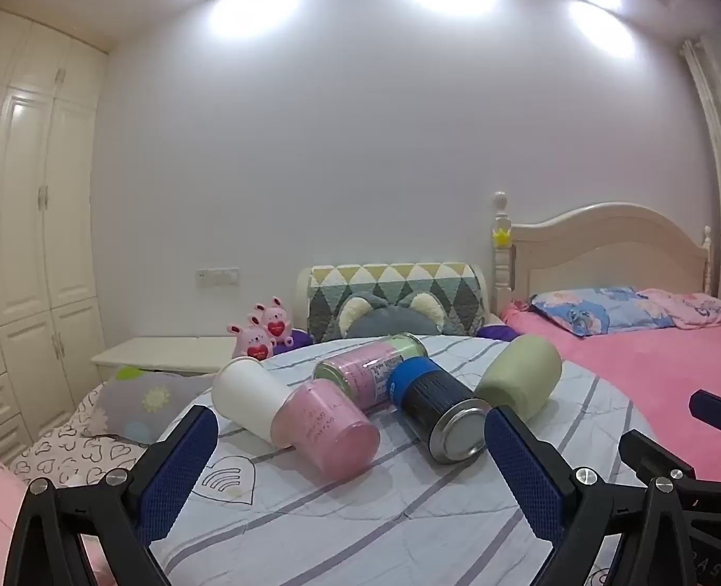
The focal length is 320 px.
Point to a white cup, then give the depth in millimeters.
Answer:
(249, 399), 270 millimeters

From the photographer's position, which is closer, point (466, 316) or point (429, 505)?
point (429, 505)

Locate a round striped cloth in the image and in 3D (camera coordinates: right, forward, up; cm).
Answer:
[356, 546], at (-0.1, 15.6, -15.7)

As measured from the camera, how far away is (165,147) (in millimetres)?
1331

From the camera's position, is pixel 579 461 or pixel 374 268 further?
pixel 374 268

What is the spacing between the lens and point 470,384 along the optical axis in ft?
1.26

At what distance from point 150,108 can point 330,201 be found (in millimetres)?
1204

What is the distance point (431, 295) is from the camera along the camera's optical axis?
1152 millimetres

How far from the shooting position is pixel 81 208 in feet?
4.44

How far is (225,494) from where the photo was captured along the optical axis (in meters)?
0.20

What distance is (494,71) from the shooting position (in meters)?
1.17

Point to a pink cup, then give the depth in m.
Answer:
(330, 439), 0.218 m

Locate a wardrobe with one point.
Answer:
(15, 231)

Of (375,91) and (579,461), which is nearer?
(579,461)

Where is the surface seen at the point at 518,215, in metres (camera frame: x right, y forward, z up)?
(0.695, 1.285, 0.349)

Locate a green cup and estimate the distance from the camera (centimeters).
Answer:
(522,376), 27.1 centimeters

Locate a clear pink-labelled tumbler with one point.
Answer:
(375, 370)

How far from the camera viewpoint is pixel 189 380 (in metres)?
1.01

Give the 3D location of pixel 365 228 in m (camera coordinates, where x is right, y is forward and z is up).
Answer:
(0.021, 1.348, 0.271)

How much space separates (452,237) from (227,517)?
1307mm

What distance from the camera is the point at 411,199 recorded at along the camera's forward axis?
131.2 cm

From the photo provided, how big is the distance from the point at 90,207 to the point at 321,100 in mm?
1508

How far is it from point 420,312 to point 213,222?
101.8 cm
